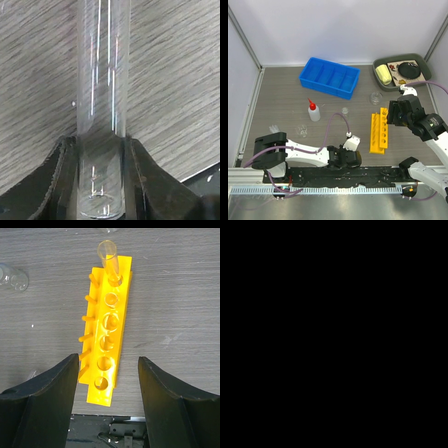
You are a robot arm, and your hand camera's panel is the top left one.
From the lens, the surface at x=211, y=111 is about 0.150 meters away.
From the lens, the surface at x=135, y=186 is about 0.099 meters away.
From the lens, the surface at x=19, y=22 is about 0.138 meters away.
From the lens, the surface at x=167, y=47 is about 0.142 meters away.
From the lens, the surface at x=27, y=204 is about 0.081 meters away.
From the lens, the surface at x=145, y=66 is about 0.144 meters away.
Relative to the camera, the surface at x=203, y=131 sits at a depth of 0.152 meters.
